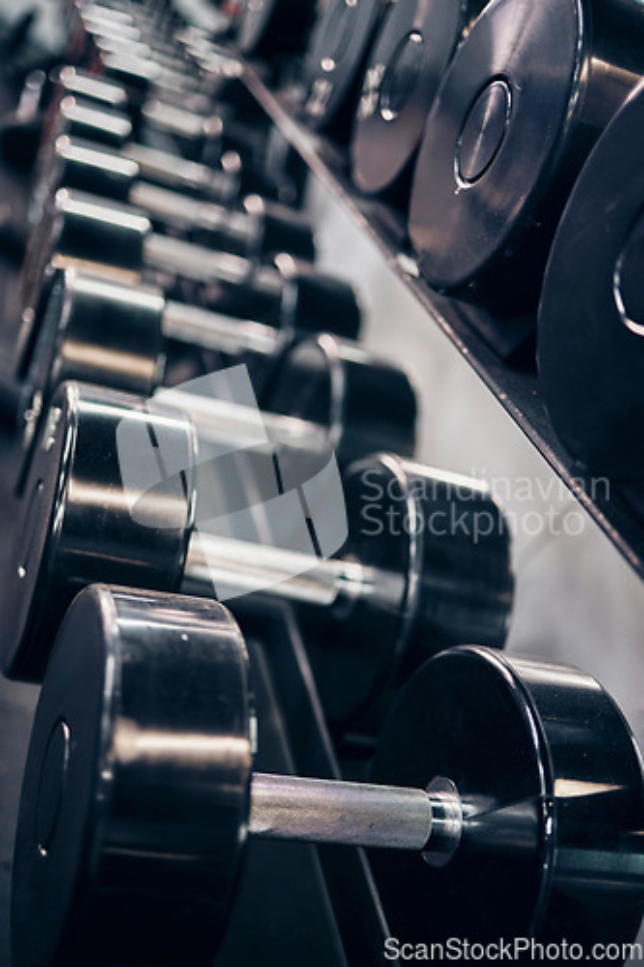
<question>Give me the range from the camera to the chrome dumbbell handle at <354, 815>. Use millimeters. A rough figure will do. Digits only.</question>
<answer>725</answer>
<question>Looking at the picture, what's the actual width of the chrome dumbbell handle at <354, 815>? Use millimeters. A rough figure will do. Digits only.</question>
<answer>32</answer>
